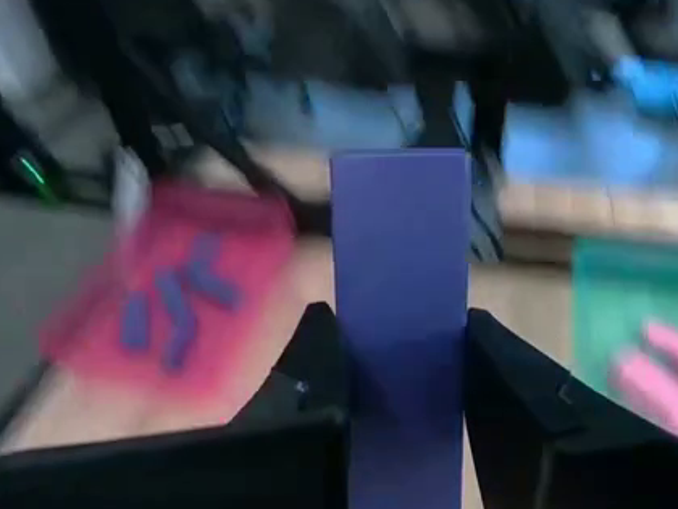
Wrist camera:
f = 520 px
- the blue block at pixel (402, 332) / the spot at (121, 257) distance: 61.3 centimetres
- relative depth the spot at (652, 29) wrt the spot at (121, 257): 12.6 centimetres
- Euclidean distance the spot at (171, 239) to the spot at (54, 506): 70.3 centimetres
